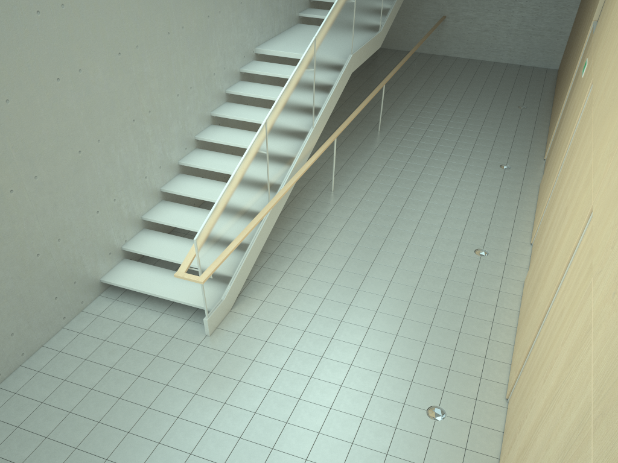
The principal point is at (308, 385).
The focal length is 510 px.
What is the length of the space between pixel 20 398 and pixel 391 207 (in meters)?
5.65

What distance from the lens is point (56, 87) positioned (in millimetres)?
4737

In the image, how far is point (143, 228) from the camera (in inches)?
257

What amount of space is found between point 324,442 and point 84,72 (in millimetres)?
4266

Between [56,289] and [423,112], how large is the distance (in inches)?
336

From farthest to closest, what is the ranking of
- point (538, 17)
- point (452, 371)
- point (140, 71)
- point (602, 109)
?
1. point (538, 17)
2. point (140, 71)
3. point (452, 371)
4. point (602, 109)

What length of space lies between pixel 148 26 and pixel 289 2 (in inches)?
160

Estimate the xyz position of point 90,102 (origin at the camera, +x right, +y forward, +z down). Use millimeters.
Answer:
(-2200, 5157, -2840)

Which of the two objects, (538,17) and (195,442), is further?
(538,17)

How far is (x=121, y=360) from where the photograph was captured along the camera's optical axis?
5327mm

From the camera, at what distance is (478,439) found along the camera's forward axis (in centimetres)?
470

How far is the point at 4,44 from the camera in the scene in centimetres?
416

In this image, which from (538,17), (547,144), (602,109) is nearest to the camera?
(602,109)

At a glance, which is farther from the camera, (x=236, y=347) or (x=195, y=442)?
(x=236, y=347)

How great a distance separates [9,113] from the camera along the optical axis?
14.3 feet

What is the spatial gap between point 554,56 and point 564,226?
37.1 feet

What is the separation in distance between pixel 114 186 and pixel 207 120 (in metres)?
2.17

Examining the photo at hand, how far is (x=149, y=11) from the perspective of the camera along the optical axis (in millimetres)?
5586

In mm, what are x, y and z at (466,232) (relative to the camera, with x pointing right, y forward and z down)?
(2235, 7261, -2161)

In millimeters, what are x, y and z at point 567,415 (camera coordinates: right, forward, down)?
(1324, 2631, 155)

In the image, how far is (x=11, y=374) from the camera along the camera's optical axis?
516 cm

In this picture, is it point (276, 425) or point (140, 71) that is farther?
point (140, 71)

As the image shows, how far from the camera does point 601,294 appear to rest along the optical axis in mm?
2648
